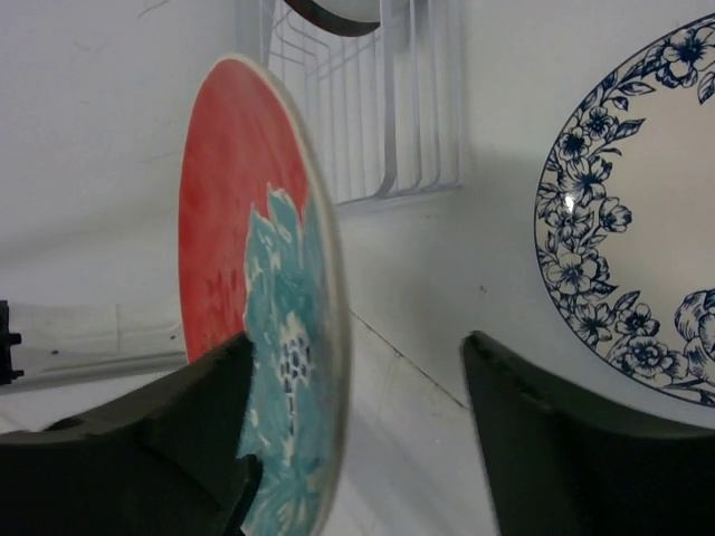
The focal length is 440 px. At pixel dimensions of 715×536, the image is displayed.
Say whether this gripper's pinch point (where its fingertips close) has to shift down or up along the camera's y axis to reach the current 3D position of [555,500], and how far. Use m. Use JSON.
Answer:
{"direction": "down", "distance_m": 0.019}

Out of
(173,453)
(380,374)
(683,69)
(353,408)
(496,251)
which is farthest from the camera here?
(353,408)

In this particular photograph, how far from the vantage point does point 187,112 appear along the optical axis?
777mm

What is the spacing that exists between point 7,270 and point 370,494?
2.327 feet

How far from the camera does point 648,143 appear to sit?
0.897 feet

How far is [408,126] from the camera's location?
466 millimetres

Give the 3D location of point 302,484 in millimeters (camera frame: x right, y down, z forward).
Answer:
(-20, 69, 141)

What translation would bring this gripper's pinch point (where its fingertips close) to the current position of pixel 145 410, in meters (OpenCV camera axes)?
(-0.039, 0.003, -0.067)

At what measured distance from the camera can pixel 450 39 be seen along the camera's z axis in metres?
0.41

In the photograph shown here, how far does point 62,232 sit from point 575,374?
82.5 cm

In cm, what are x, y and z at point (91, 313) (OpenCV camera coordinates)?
(-30.3, 4.7, 48.6)

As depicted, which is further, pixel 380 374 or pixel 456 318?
pixel 380 374

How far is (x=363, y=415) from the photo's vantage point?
552 millimetres

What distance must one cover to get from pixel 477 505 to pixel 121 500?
410 millimetres

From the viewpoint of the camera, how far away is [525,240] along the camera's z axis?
0.36 m

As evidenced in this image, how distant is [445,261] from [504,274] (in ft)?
0.23

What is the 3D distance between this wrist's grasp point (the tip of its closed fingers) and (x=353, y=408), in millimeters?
450

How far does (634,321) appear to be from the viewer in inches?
11.20

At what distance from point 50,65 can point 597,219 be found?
80.1cm

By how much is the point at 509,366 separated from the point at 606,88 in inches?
10.09

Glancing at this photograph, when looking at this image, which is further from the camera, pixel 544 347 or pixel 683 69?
pixel 544 347

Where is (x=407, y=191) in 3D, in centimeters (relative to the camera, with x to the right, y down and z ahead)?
(4.7, -8.5, 46.9)

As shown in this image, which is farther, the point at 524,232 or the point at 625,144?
the point at 524,232

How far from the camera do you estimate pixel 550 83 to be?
0.33m

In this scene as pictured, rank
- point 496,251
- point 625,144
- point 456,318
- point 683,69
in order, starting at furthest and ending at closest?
point 456,318
point 496,251
point 625,144
point 683,69

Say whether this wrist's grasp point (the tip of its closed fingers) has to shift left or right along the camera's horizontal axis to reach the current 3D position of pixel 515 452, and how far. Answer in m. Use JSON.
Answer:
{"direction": "right", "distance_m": 0.037}

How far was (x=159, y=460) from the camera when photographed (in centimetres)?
7.9
